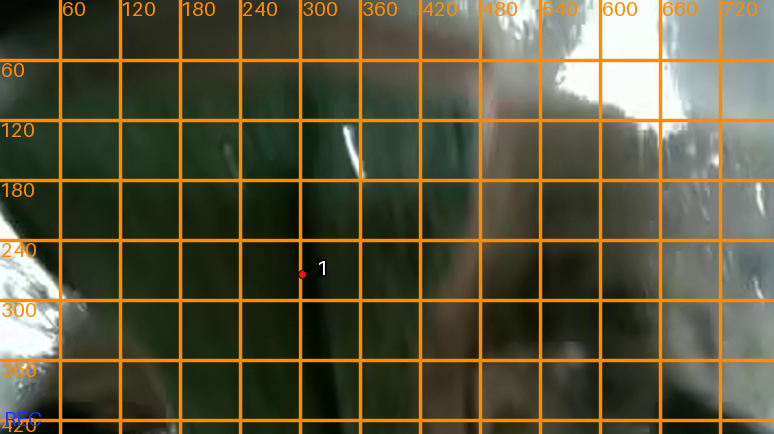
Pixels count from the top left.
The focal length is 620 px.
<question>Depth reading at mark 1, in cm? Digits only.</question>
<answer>8.4</answer>
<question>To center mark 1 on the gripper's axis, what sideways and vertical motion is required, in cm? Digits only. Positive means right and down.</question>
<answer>[-0.9, -2.6]</answer>
